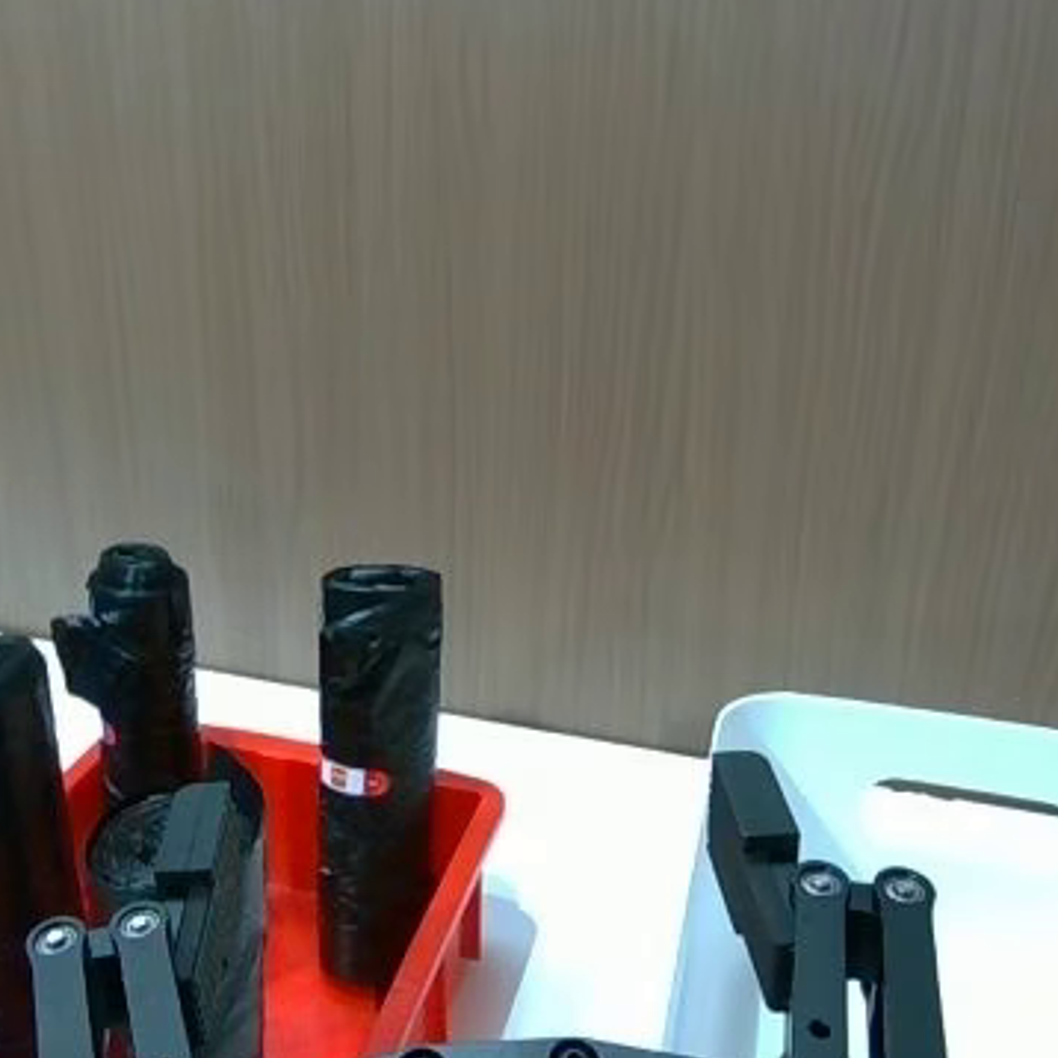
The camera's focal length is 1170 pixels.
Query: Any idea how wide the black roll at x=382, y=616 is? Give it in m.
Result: 0.041 m
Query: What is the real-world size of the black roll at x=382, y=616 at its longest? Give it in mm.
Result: 162 mm
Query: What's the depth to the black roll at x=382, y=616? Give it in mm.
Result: 419 mm
